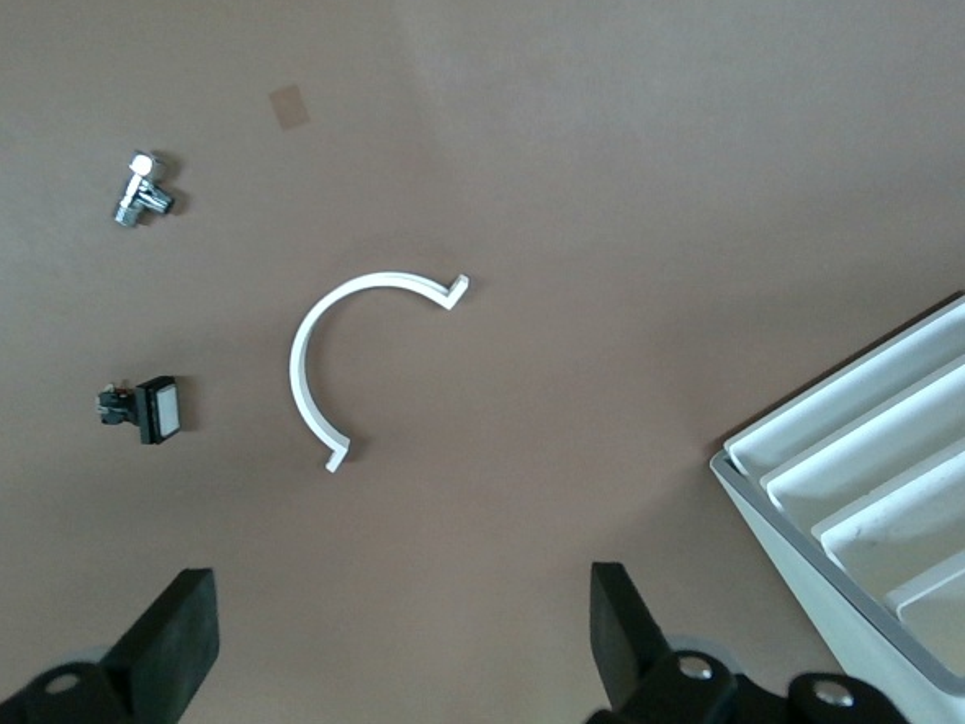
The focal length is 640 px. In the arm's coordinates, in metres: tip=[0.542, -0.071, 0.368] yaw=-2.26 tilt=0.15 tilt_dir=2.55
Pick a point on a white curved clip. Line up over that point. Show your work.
White curved clip: pixel (429, 290)
Spot straight below the gripper: (427, 306)
Offset right in the picture: about 0.002 m
Offset up in the picture: about 0.017 m
Picture right, in the arm's axes = (cos(yaw), sin(yaw)) = (cos(-2.26), sin(-2.26)) = (-0.636, -0.772)
Picture up, in the arm's axes = (-sin(yaw), cos(yaw)) = (0.772, -0.636)
Move = offset right * picture right + offset up * picture up = 0.002 * (-0.636, -0.772) + 0.017 * (0.772, -0.636) = (0.012, -0.012) m
Goal = tip + move = (0.542, -0.071) + (0.012, -0.012) = (0.554, -0.083) m
Length of the move = sqrt(0.012^2 + (-0.012)^2) = 0.017 m
Lined up before the move (within 0.02 m)? 0.017 < 0.02, so yes
